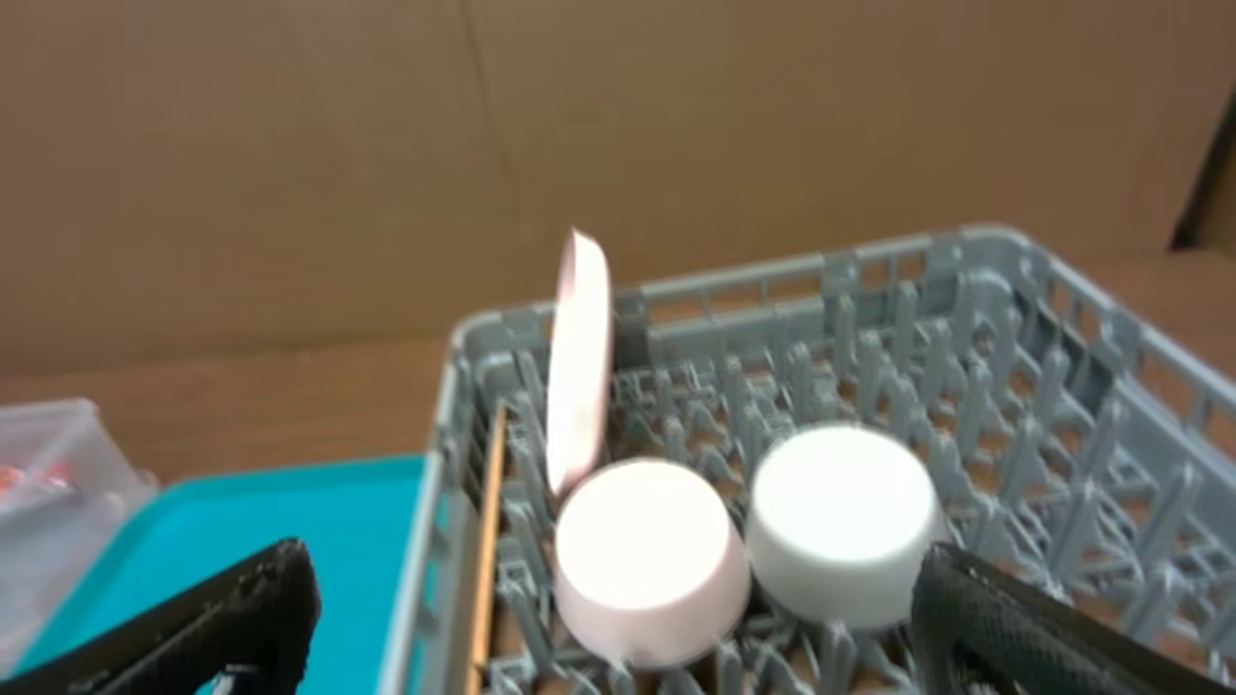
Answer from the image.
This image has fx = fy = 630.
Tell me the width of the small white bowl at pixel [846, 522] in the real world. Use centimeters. 9.4
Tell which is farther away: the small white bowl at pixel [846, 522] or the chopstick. chopstick
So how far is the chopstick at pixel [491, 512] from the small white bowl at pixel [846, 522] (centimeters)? 25.4
